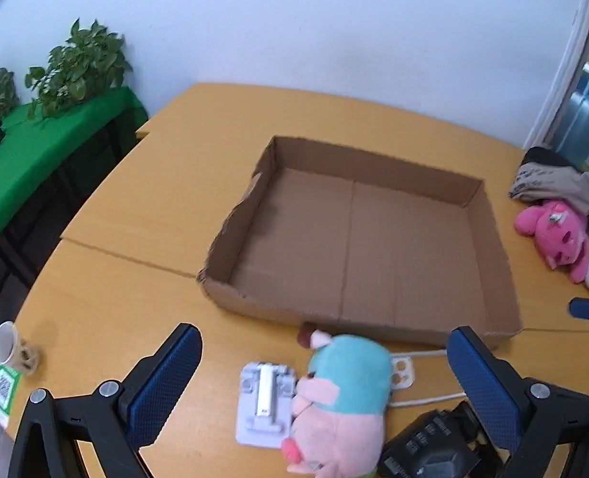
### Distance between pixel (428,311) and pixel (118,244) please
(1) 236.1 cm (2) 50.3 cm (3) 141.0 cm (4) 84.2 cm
2

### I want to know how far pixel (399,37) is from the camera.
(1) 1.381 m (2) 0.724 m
2

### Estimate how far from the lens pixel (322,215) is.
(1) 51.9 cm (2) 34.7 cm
1

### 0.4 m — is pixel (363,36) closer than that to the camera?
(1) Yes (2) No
2

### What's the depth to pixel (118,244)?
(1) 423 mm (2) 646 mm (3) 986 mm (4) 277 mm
1

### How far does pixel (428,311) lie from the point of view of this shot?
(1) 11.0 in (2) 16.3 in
2

